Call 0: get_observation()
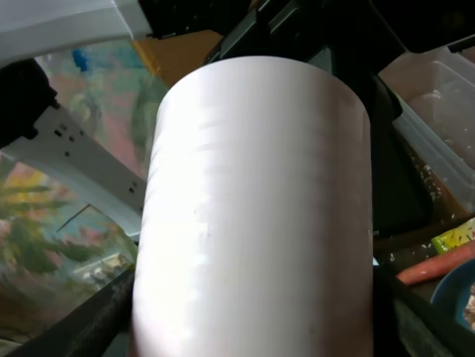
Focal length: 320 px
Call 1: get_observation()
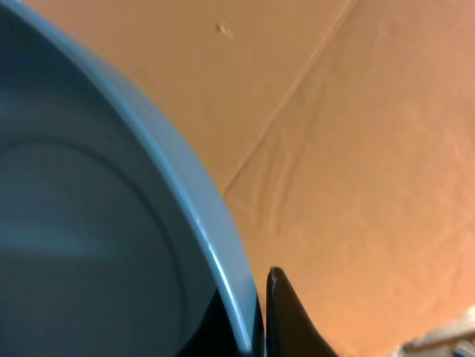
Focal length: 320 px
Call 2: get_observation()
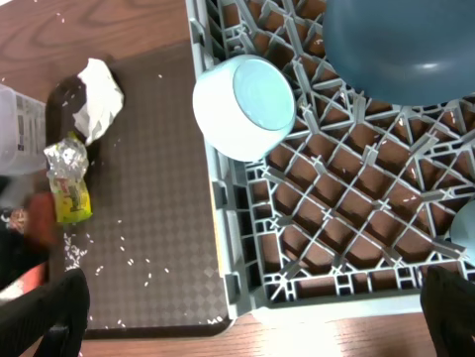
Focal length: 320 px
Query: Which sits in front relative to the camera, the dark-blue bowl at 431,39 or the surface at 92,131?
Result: the dark-blue bowl at 431,39
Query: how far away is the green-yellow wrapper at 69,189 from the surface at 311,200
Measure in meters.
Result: 0.367 m
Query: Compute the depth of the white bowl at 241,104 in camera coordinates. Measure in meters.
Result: 0.318 m
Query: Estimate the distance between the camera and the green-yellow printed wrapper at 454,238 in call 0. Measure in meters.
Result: 0.416 m
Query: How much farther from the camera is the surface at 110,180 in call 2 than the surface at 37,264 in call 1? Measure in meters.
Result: 0.342 m
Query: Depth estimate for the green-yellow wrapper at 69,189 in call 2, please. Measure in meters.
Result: 0.508 m
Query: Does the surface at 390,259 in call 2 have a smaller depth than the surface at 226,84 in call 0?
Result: no
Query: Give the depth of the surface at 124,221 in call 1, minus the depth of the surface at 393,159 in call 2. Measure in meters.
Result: -0.221 m
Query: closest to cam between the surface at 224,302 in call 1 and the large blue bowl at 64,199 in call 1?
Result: the surface at 224,302 in call 1
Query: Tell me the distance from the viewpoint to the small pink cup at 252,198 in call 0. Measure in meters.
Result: 0.072 m
